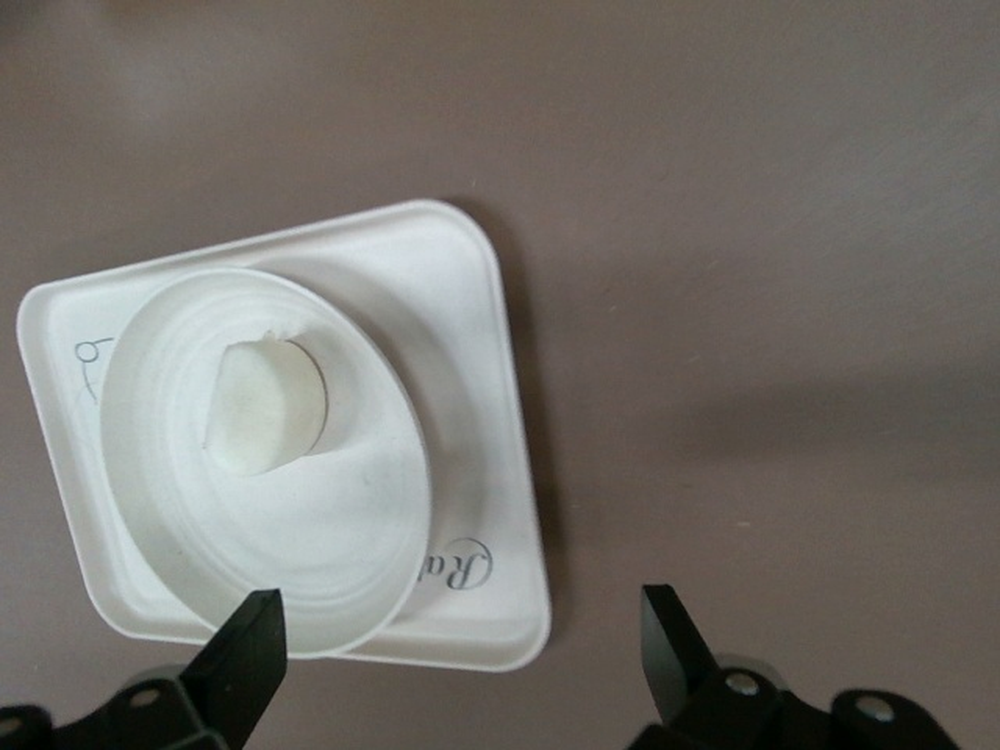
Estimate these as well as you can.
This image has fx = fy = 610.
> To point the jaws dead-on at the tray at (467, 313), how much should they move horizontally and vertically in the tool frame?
left 4 millimeters, up 76 millimeters
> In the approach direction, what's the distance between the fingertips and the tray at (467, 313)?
roughly 107 millimeters
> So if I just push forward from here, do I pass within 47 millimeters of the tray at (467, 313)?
no
